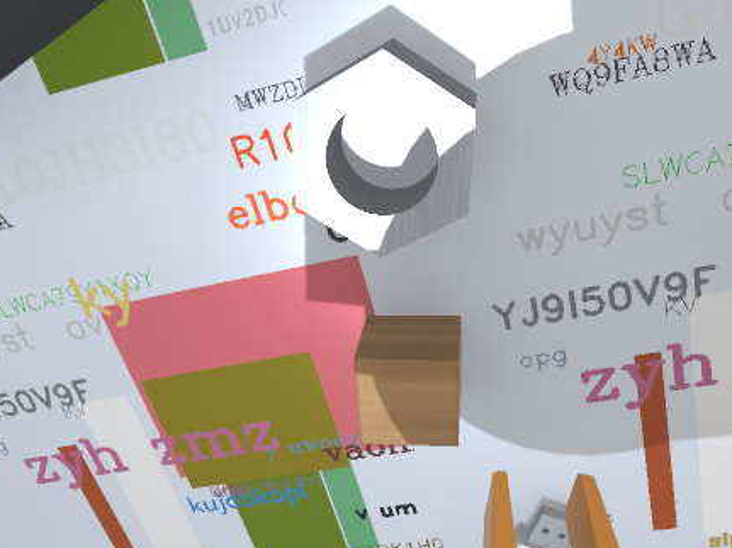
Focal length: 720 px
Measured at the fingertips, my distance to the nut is 76 mm.
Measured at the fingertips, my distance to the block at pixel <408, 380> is 50 mm.
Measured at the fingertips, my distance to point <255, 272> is 99 mm.
